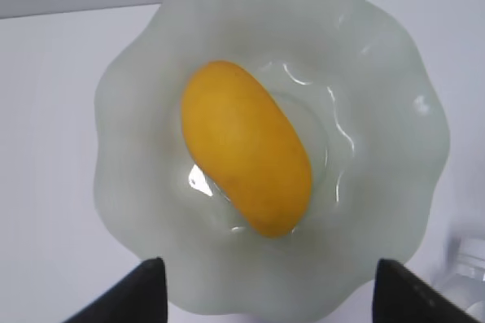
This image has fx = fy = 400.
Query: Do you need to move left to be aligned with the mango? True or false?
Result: True.
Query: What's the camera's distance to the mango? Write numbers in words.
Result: Nine inches.
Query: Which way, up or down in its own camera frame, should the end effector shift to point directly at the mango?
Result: Up.
